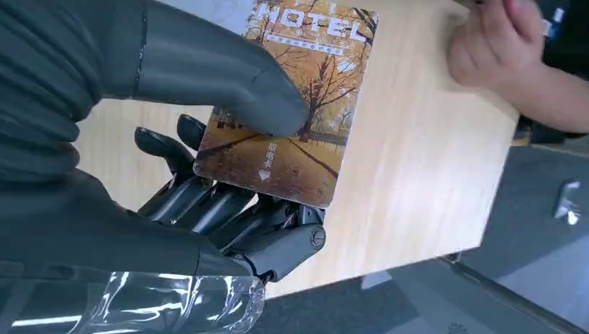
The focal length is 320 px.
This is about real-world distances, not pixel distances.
1. how far apart point [402, 158] and point [490, 114]
About 18.5 centimeters.
2. Where along the depth axis is point [481, 149], counting from the camera?
About 45.8 centimeters.
3. Can you tell how far point [568, 210] is from the camera?
About 279.6 centimeters.
